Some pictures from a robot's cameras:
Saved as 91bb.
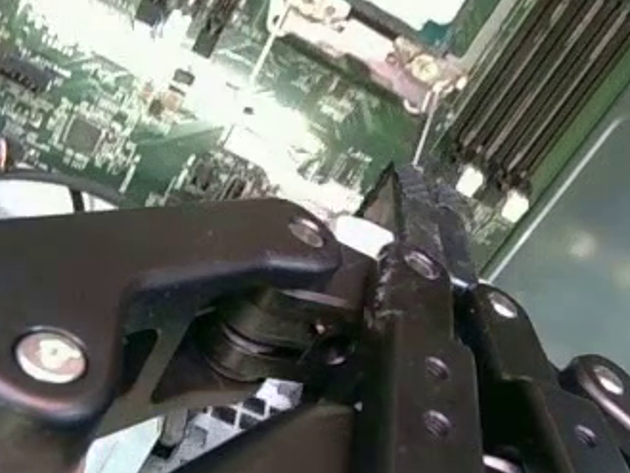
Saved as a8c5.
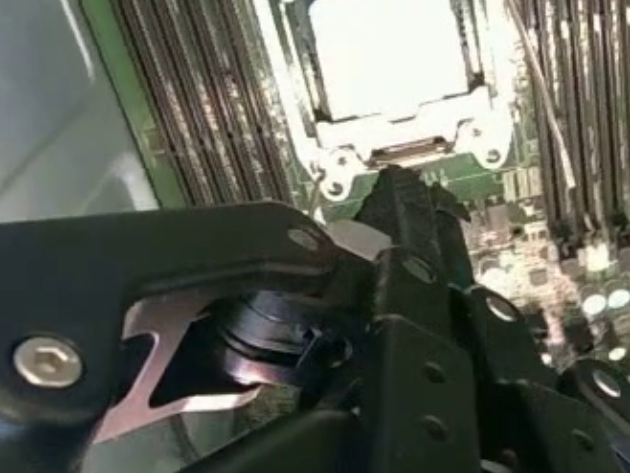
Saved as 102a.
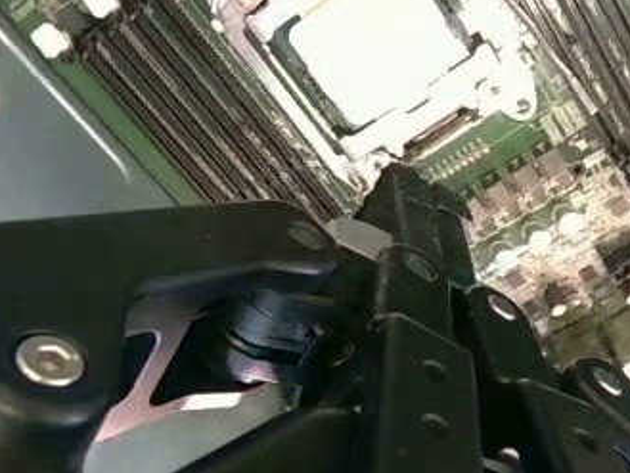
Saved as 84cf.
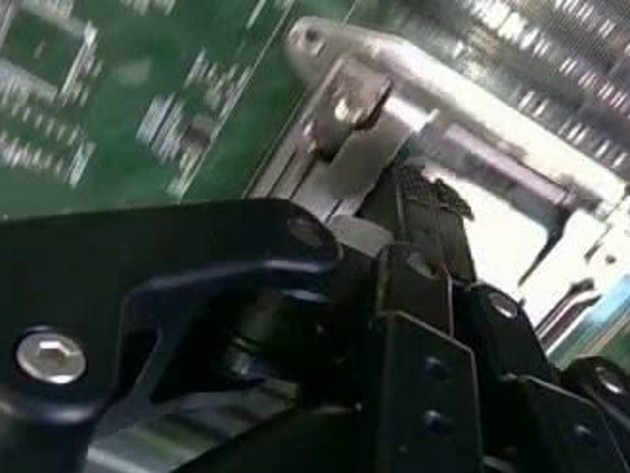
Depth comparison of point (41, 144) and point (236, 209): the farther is point (41, 144).
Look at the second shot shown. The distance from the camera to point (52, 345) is 7.4 centimeters.
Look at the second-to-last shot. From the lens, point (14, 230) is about 8.5 centimeters away.
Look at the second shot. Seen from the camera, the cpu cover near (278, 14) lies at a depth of 23.9 centimeters.
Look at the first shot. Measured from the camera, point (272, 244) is 11.0 centimeters away.
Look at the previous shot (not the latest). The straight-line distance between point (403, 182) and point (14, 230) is 8.9 centimeters.
